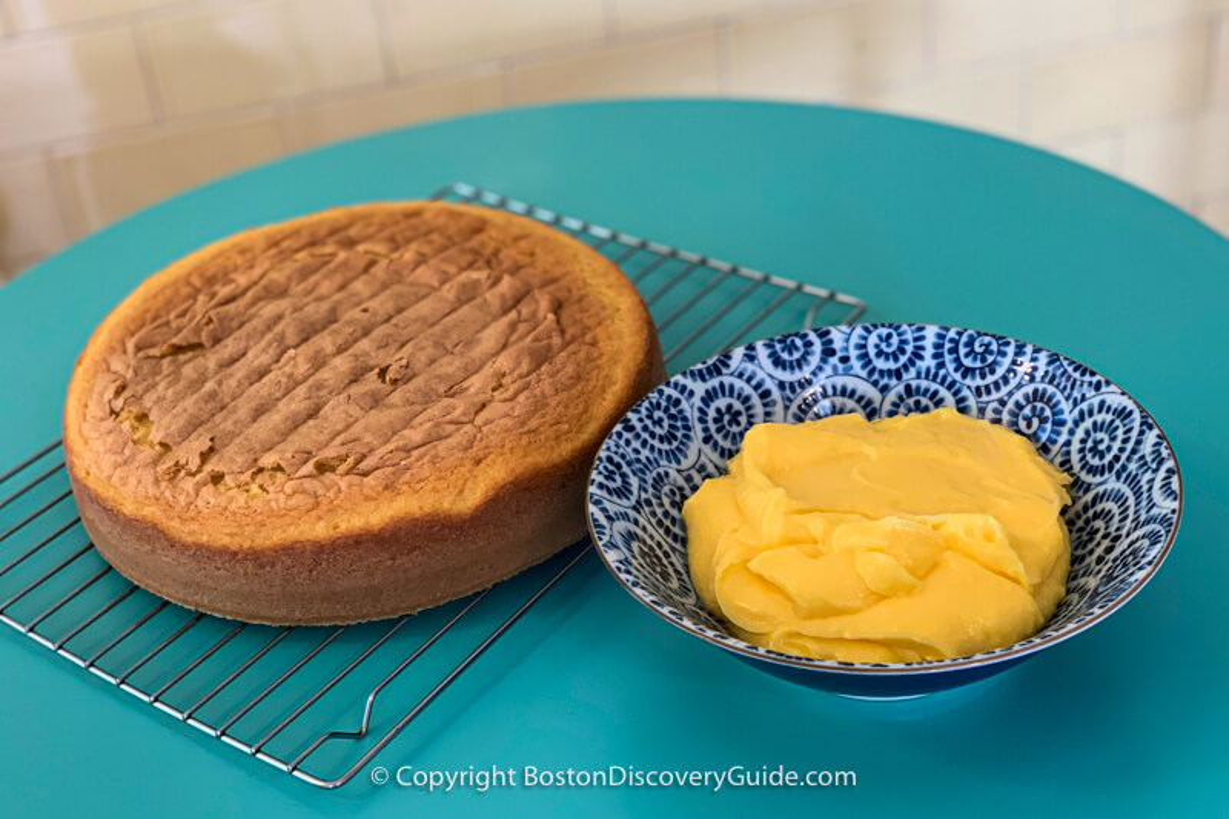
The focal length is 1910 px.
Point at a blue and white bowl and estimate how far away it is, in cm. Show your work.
Location: (879, 389)
Opposite edges: (593, 472), (1174, 472)
Size in the image = 1174 − 593 = 581 px
Actual size ≈ 21.1 cm
Distance from the camera = focal length × actual size ÷ size in the image = 1910 × 21.1 ÷ 581 = 69.4 cm
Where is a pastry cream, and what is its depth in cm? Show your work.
Location: (881, 538)
Opposite edges: (690, 541), (1065, 535)
Size in the image = √((1065 − 690)² + (541 − 535)²) = 375 px
Actual size ≈ 12.5 cm
Distance from the camera = focal length × actual size ÷ size in the image = 1910 × 12.5 ÷ 375 = 63.7 cm
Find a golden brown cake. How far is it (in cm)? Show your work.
Location: (355, 409)
Opposite edges: (74, 483), (655, 335)
Size in the image = √((655 − 74)² + (483 − 335)²) = 600 px
Actual size ≈ 23.1 cm
Distance from the camera = focal length × actual size ÷ size in the image = 1910 × 23.1 ÷ 600 = 73.5 cm
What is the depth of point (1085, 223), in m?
0.874
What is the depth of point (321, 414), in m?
0.731
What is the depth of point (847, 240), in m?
0.888
